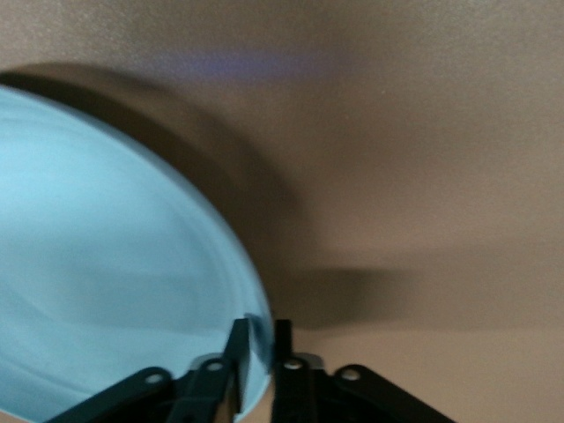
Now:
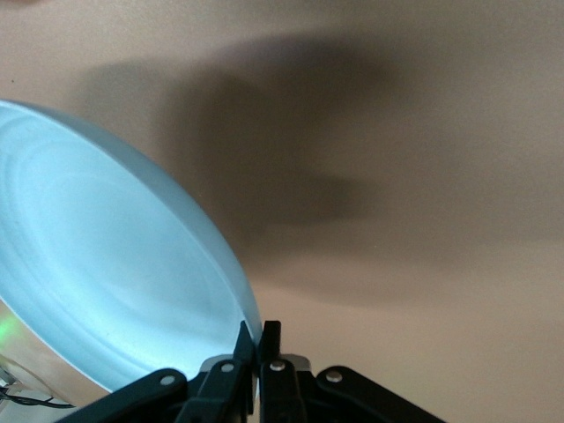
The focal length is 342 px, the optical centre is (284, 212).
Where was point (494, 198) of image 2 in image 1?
[368, 304]
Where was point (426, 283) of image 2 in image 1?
hidden
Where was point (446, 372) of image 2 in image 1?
out of view
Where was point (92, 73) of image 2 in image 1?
out of view
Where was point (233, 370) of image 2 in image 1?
on the gripper
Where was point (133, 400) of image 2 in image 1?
on the gripper
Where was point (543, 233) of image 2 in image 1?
[425, 339]
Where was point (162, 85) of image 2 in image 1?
out of view
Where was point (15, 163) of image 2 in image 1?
out of view
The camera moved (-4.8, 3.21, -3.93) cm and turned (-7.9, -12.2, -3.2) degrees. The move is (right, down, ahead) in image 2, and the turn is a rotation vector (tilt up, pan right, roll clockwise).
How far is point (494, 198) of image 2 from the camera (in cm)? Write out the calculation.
Same point in image 1: (368, 304)
Lens distortion: small
Without the rotation = (368, 304) rotated by (7.9, 12.2, 3.2) degrees = (443, 267)
Shift in y = 267 − 198 = 69 px
Pixels from centre = 267 − 212 = 55 px
Depth = (focal length × move down − pixels from centre × move ahead) / shift = (342 × 3.21 − 55 × (-3.93)) / 69 = (1097.82 − (-216.15)) / 69 = 1313.97 / 69 = 19.0 cm
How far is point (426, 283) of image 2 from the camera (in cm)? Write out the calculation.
Same point in image 1: hidden, so can't triangulate
Depth ≈ 24.3 cm
